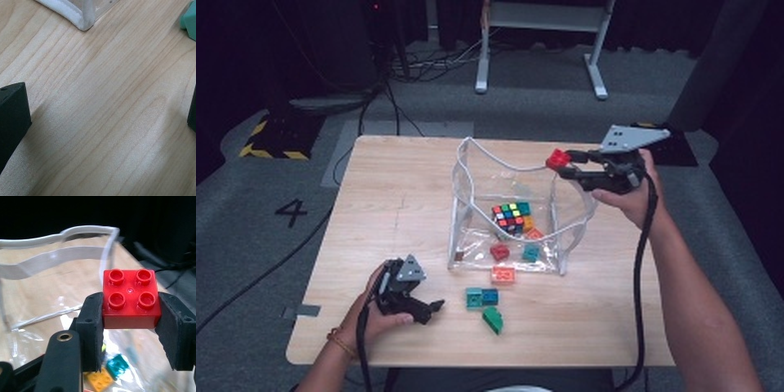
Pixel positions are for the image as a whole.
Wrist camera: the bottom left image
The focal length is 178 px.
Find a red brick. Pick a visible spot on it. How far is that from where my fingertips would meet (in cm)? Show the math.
Where the fingertips would meet: pixel (129, 304), depth ≈ 11.2 cm
Red brick: pixel (130, 299), depth ≈ 9.7 cm
Forward = object depth - fingertip depth = 9.7 - 11.2 = -1.5 cm
Right of the fingertips ≈ -0.1 cm
Down from the fingertips ≈ -0.4 cm
Distance = sqrt(forward^2 + right^2 + down^2) = sqrt((-1.5)^2 + (-0.1)^2 + (-0.4)^2) = 1.6 cm
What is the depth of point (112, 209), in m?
1.519
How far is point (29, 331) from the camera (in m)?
0.345
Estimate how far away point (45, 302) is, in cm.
40.4
